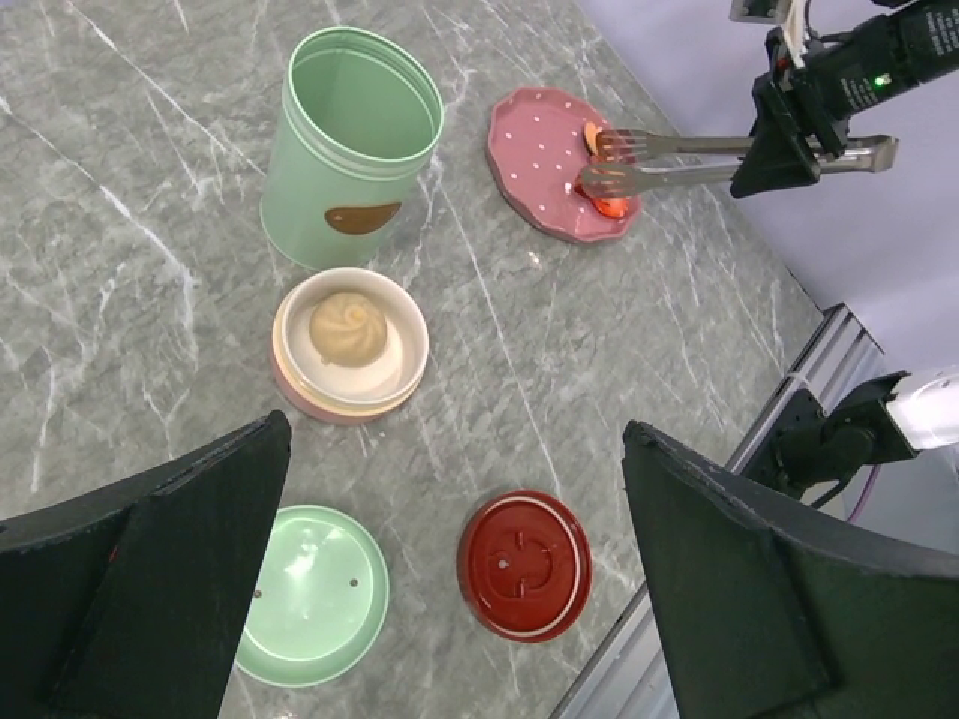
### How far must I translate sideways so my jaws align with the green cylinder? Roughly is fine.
left by 9cm

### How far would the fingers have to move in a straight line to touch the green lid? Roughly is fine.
around 31cm

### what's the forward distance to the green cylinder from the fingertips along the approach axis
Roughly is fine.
around 36cm

